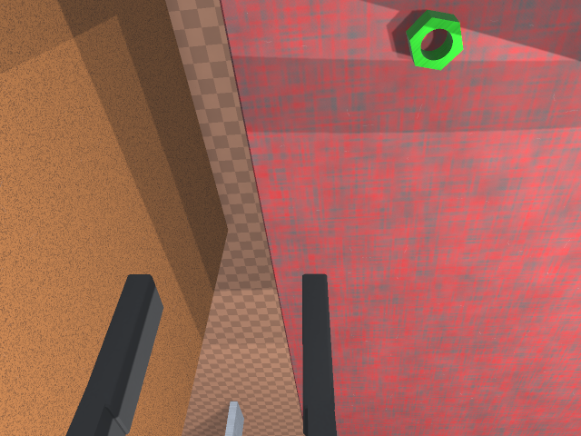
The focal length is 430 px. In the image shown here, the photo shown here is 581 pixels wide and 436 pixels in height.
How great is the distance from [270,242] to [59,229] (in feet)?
1.171

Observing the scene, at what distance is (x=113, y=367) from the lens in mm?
106

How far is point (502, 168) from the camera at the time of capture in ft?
1.460

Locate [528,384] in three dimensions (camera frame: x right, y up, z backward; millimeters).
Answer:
(398, -278, -725)

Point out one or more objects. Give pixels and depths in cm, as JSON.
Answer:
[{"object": "nut", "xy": [441, 52], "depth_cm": 36.0}]

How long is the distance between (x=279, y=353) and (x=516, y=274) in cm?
187.5

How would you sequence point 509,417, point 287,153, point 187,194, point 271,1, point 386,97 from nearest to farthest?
point 271,1
point 386,97
point 287,153
point 509,417
point 187,194

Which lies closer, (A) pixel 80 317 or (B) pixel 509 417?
(A) pixel 80 317

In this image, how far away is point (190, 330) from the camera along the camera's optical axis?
1.219m

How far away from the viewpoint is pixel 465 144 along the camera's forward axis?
429mm

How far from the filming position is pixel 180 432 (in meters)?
1.109

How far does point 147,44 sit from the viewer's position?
102.5cm

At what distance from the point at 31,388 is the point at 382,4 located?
635 millimetres

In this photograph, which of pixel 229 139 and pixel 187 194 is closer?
pixel 187 194

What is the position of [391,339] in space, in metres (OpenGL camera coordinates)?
(0.153, -0.183, -0.656)

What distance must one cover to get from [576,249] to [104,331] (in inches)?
29.23

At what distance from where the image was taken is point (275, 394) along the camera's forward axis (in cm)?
257.6

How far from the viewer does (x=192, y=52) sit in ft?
4.071
